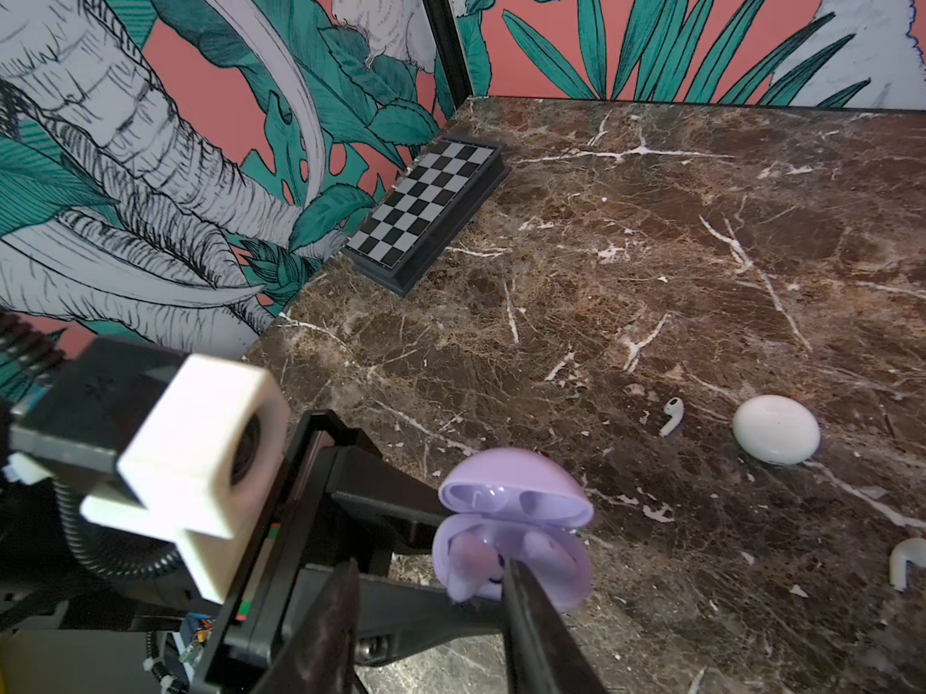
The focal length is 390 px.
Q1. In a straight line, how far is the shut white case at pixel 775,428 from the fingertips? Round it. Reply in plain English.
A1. Measured at the fingertips, my distance to the shut white case at pixel 775,428 is 0.32 meters.

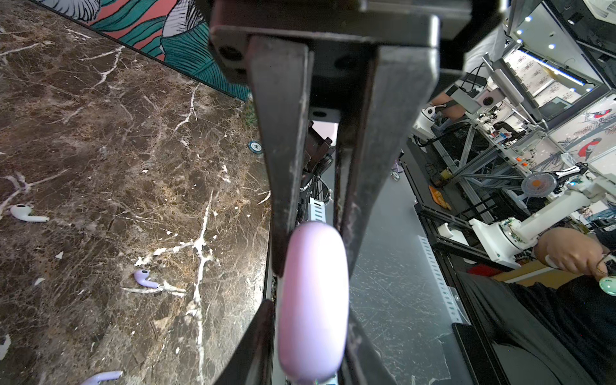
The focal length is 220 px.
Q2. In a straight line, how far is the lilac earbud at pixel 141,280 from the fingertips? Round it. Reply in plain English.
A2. Measured at the fingertips, my distance to the lilac earbud at pixel 141,280 is 0.28 meters.

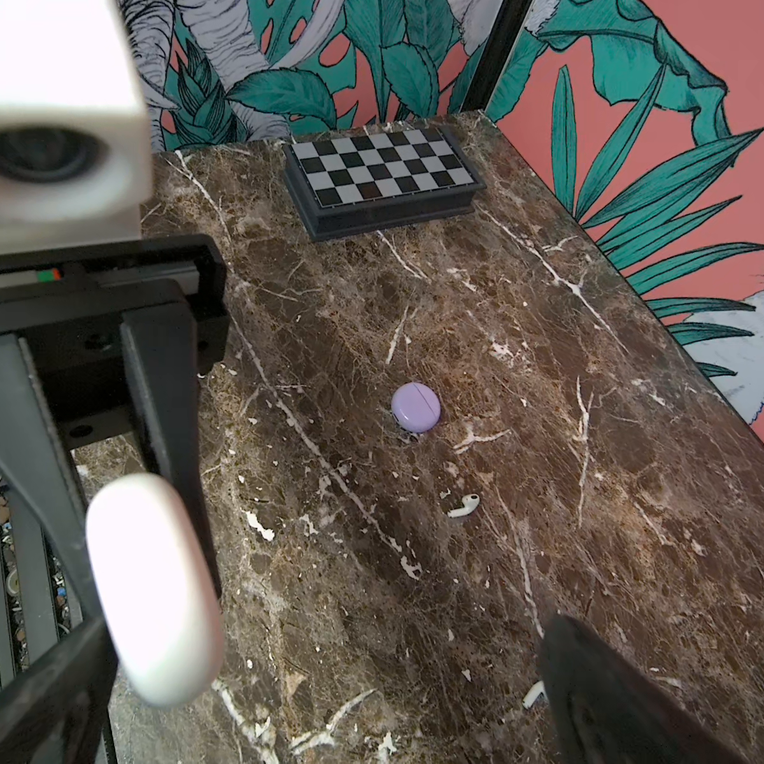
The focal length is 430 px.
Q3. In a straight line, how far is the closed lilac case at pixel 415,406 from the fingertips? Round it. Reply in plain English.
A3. Measured at the fingertips, my distance to the closed lilac case at pixel 415,406 is 0.35 meters.

